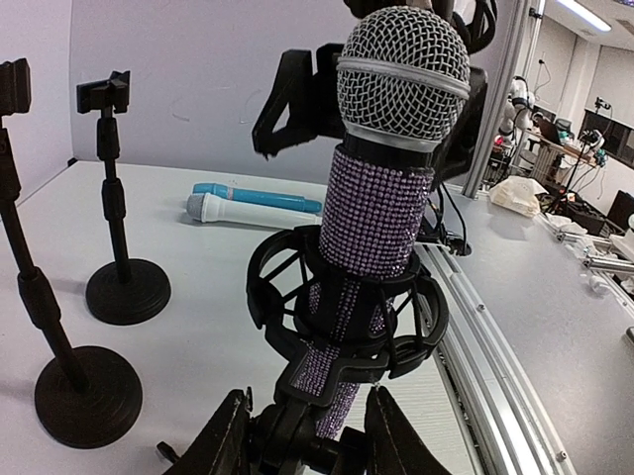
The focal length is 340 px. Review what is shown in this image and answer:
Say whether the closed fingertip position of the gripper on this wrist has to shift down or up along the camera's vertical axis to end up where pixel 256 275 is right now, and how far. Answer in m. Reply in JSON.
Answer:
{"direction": "up", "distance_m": 0.035}

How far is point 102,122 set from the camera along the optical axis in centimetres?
25.9

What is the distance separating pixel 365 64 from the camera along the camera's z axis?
98 mm

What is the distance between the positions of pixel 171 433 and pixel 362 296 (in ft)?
0.77

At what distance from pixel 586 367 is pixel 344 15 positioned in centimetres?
79.1

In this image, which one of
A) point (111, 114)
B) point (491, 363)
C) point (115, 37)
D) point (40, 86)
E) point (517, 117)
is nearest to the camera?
point (111, 114)

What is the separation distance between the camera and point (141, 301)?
0.35m

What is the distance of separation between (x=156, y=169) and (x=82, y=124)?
25.1cm

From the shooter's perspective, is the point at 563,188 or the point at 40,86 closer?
the point at 40,86

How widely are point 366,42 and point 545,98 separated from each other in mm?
5727

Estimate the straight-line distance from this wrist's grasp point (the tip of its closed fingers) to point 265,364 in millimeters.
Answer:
251

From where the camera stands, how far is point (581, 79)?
161.84 inches

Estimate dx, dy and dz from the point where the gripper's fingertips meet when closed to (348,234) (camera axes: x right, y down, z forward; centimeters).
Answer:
(1.5, -5.2, 2.8)

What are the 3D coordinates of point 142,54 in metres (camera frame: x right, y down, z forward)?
(-0.370, -0.397, 0.623)

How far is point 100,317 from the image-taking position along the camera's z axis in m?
0.33

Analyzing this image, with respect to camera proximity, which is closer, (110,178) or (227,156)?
(110,178)

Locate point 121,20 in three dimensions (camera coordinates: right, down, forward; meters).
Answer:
(-0.416, -0.474, 0.573)

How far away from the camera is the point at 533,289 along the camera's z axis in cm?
51.0

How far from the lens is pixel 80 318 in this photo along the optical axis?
1.053 ft

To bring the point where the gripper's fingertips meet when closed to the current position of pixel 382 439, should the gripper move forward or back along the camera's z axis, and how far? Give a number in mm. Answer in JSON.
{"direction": "back", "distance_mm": 23}

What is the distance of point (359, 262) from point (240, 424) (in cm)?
7.0

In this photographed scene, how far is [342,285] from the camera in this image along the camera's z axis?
0.411 feet

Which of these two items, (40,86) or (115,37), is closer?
(40,86)

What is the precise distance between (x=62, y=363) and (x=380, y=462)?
0.26 metres

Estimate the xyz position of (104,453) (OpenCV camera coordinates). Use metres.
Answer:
(-0.170, 0.186, 0.205)

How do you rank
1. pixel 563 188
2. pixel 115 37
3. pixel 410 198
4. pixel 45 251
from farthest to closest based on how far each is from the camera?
pixel 563 188 → pixel 115 37 → pixel 45 251 → pixel 410 198

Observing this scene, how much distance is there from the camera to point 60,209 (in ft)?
1.65
